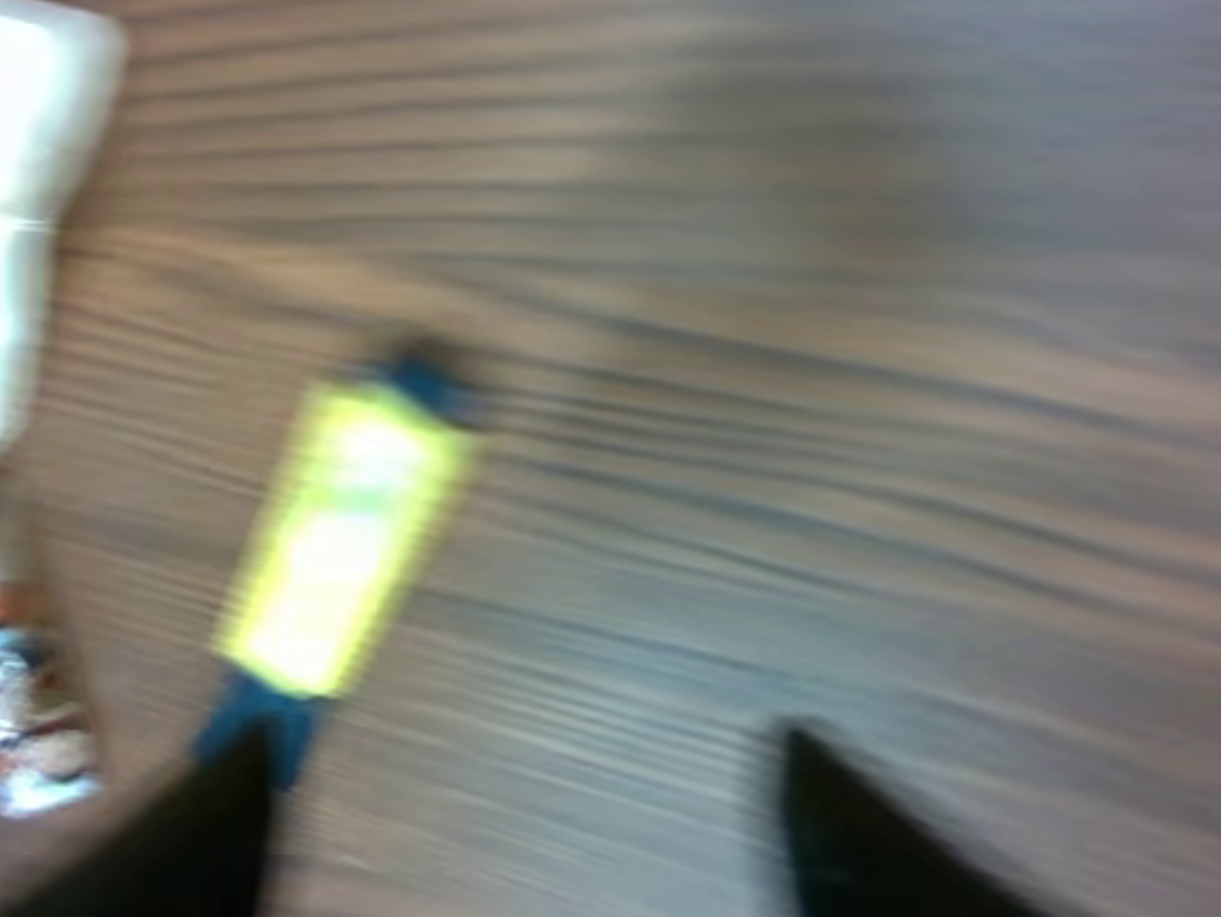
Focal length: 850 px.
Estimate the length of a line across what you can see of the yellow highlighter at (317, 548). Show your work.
Actual span: about 3.9 cm
Edges: (257, 525), (407, 584)
Span in pixels = sqrt((407 - 257)^2 + (584 - 525)^2) = 161 px
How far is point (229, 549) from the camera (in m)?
0.206
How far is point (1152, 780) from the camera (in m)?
0.154
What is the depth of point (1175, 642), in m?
0.146
